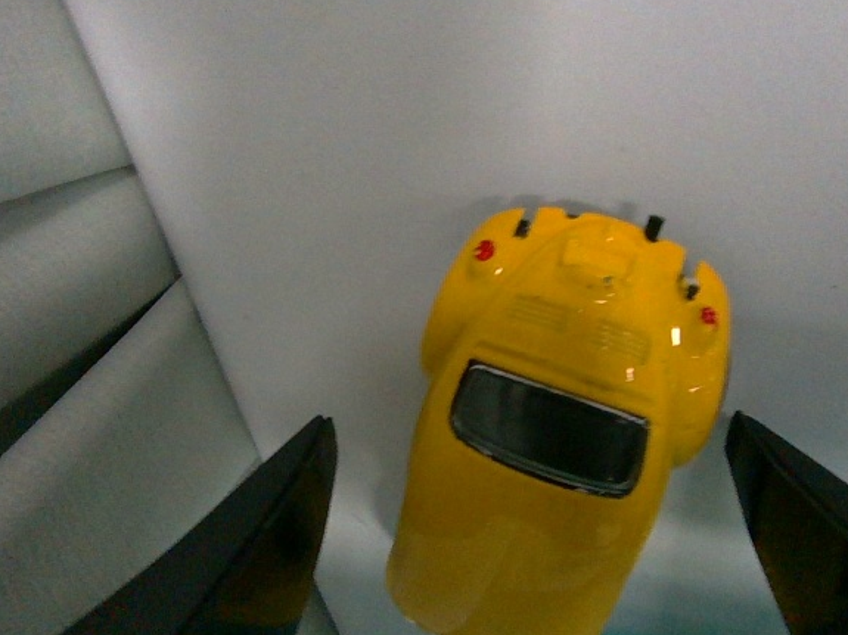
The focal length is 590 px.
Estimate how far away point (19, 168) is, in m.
0.101
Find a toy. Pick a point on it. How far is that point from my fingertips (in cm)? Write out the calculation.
Where the fingertips would meet: at (520, 419), depth ≈ 10.2 cm
Toy: at (575, 354), depth ≈ 8.0 cm
Forward = object depth − fingertip depth = 8.0 − 10.2 = -2.2 cm
Right of the fingertips ≈ 0.6 cm
Down from the fingertips ≈ -1.3 cm
Straight-line distance = √(forward² + right² + down²) = √((-2.2)² + 0.6² + (-1.3)²) = 2.6 cm
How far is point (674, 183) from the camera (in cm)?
9.1
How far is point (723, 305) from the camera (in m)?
0.086
